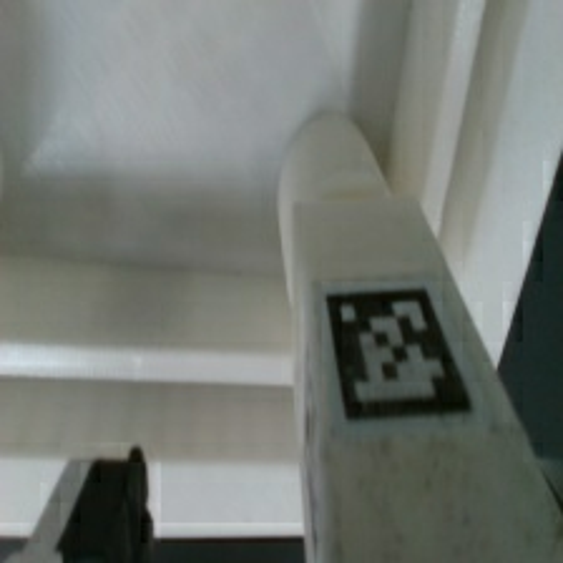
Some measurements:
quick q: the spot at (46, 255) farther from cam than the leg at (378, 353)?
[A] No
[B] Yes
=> B
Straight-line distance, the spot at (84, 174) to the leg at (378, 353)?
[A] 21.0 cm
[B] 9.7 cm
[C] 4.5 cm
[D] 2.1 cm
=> B
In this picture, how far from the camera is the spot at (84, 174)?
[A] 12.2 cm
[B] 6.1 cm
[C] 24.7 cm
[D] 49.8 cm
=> A
